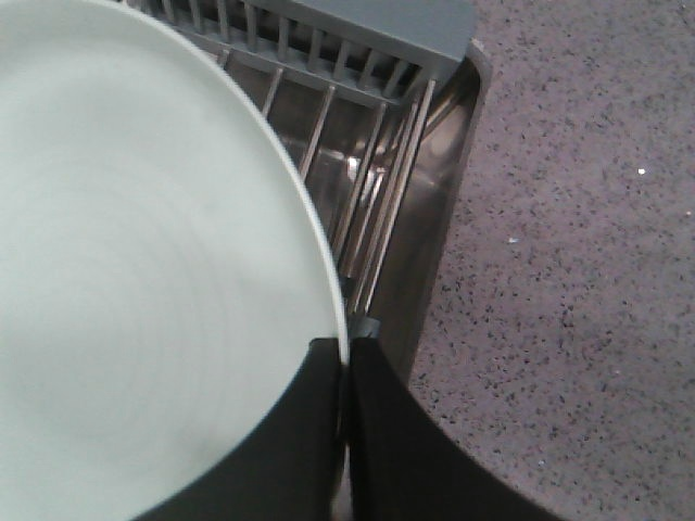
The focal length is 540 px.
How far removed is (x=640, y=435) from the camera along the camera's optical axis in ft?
0.860

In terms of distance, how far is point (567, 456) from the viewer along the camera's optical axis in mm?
256

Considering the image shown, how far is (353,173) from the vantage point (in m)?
0.317

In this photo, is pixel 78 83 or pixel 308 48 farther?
pixel 308 48

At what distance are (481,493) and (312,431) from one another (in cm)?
2.6

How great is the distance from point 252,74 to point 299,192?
0.201 metres

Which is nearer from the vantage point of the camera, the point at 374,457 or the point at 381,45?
the point at 374,457

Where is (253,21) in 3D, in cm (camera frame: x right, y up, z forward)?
(-4.8, 10.9, 26.7)

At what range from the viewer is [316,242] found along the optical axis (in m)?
0.129

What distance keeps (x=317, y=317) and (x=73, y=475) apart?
0.093 m

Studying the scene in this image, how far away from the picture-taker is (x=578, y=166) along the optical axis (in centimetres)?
28.3

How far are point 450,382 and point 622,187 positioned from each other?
0.139m

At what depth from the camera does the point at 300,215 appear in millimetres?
134

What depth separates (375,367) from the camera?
99 mm

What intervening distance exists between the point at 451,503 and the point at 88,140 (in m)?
0.143

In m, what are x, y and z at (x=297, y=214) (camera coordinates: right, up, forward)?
(-0.013, 0.007, 0.136)

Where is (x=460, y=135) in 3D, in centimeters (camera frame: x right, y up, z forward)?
(5.9, 5.5, 28.1)

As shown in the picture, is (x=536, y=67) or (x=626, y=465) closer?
(x=626, y=465)

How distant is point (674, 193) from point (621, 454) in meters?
0.138

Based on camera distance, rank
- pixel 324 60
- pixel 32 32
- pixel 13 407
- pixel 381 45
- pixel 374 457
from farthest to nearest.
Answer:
pixel 324 60
pixel 381 45
pixel 13 407
pixel 32 32
pixel 374 457

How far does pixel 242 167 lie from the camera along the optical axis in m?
0.144

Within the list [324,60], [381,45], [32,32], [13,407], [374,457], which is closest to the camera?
[374,457]

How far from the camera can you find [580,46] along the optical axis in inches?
11.66
